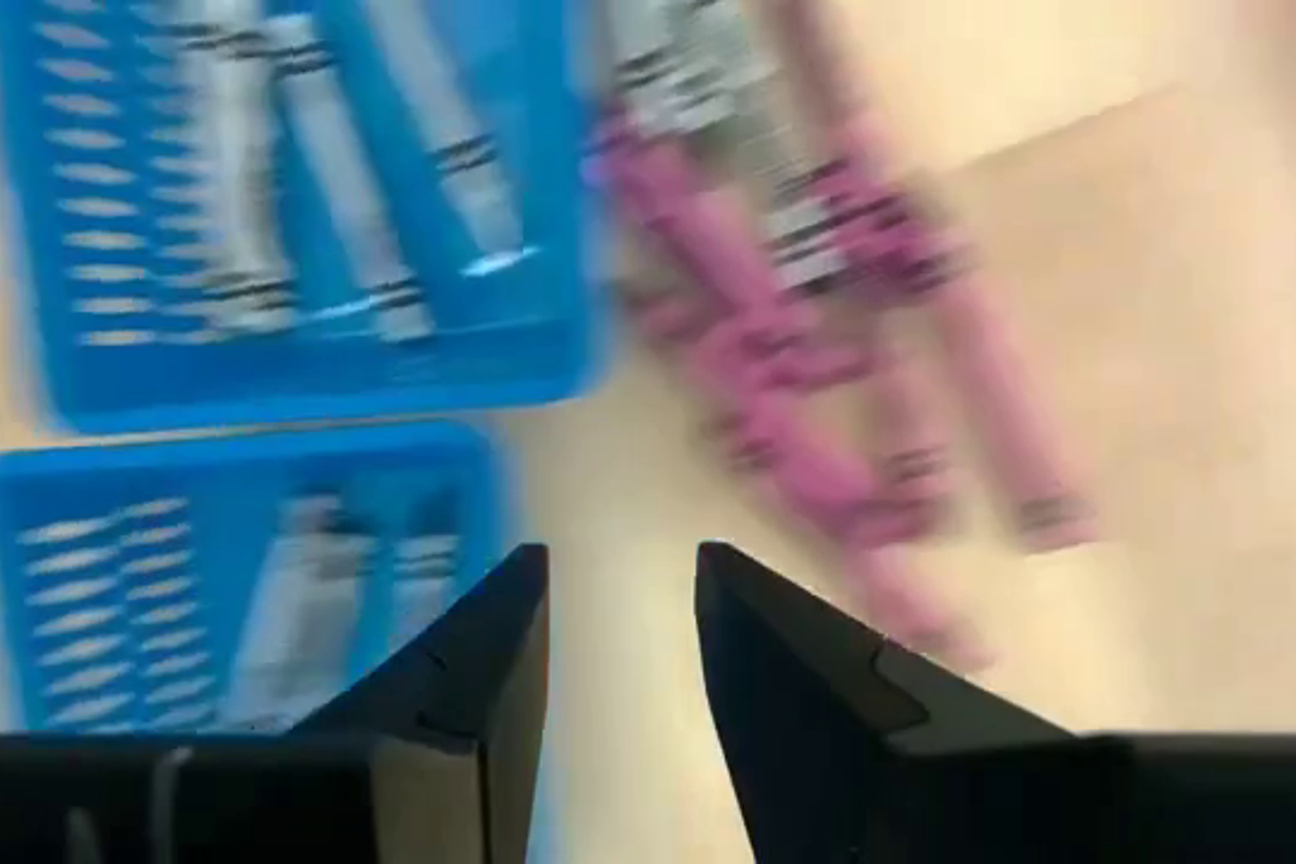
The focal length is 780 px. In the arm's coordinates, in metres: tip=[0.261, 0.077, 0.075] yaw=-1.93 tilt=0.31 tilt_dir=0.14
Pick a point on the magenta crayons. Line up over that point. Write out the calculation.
Magenta crayons: pixel (757, 313)
Where the gripper would land: (651, 484)
Error right in the picture: about 0.024 m
Error up in the picture: about 0.041 m
Picture right, in the arm's axes = (cos(yaw), sin(yaw)) = (cos(-1.93), sin(-1.93)) = (-0.352, -0.936)
Picture up, in the arm's axes = (-sin(yaw), cos(yaw)) = (0.936, -0.352)
Move = error right * picture right + error up * picture up = 0.024 * (-0.352, -0.936) + 0.041 * (0.936, -0.352) = (0.030, -0.037) m
Goal = tip + move = (0.261, 0.077) + (0.030, -0.037) = (0.291, 0.040) m
Length of the move = sqrt(0.030^2 + (-0.037)^2) = 0.048 m
Lined up already (within 0.02 m)? 0.048 >= 0.02, so no
